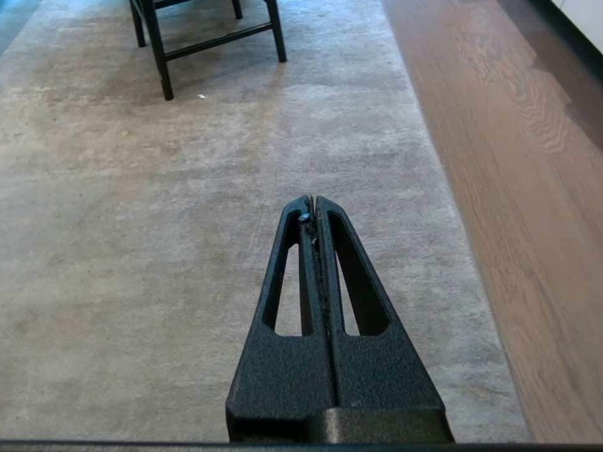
> what is distance of the spot at <482, 59> to the camera
(A) 138 inches (B) 33 inches (C) 53 inches (D) 86 inches
(C)
> what is distance of the spot at <135, 210> to the camera
(A) 25 inches (B) 38 inches
(B)
> Between the spot at <527, 148> and the spot at <485, 358>, which is nearer the lens?
(A) the spot at <527, 148> (B) the spot at <485, 358>
(B)
> The spot at <546, 198> is how far from the camera?
(A) 216 inches (B) 68 inches (C) 39 inches (D) 122 inches
(C)
